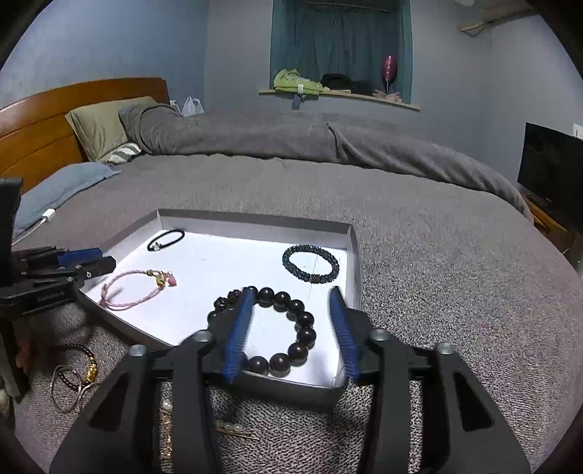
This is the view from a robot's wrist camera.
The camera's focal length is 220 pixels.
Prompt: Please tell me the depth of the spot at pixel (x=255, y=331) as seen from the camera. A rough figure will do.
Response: 167 mm

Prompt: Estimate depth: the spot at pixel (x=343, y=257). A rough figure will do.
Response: 248 mm

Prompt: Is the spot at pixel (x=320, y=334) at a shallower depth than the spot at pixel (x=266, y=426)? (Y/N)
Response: N

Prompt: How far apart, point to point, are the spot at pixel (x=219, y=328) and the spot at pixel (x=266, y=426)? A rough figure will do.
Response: 80 mm

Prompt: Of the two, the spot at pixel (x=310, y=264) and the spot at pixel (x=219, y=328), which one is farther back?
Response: the spot at pixel (x=310, y=264)

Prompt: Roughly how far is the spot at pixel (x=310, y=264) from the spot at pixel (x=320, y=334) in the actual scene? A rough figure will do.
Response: 91 mm

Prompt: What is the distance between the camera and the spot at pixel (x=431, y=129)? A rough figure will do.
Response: 1727 mm

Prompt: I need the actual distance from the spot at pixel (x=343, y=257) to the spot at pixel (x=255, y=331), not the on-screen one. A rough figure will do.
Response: 131 mm

